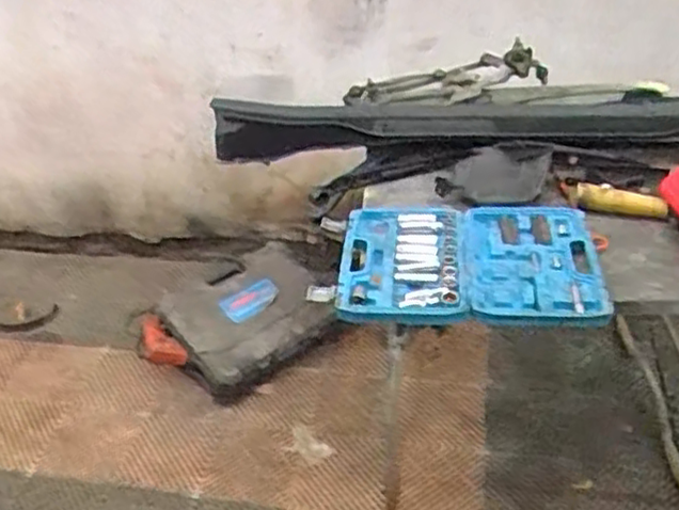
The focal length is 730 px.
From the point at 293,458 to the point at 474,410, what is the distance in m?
0.449

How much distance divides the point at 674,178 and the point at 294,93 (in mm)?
1040

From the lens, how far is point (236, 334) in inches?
71.26

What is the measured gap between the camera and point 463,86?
155.0 centimetres

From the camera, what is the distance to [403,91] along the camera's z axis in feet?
5.391

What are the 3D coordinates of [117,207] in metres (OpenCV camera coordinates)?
(-0.744, -0.160, 2.434)

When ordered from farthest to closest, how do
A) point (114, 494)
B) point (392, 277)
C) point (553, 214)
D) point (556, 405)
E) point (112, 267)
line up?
1. point (112, 267)
2. point (556, 405)
3. point (114, 494)
4. point (553, 214)
5. point (392, 277)

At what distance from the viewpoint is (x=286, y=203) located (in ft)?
7.382

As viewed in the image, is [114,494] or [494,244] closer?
[494,244]

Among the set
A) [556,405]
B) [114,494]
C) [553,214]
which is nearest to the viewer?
[553,214]

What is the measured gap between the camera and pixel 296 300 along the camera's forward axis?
6.299 feet

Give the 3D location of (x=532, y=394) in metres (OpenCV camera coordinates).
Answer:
(0.486, 0.351, 1.863)

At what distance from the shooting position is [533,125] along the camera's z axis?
1405mm

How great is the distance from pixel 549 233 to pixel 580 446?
700 millimetres

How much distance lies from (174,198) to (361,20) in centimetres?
91.1

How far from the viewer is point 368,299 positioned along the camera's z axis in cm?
108.6

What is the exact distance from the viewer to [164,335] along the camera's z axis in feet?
5.973

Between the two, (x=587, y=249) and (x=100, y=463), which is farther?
(x=100, y=463)

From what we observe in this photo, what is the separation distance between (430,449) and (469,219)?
0.662 m

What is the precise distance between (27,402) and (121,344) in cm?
27.6

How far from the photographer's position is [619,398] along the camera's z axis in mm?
1805

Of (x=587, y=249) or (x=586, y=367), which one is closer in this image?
(x=587, y=249)

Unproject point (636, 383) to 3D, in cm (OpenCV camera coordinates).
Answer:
(73.1, 31.6, 182.5)
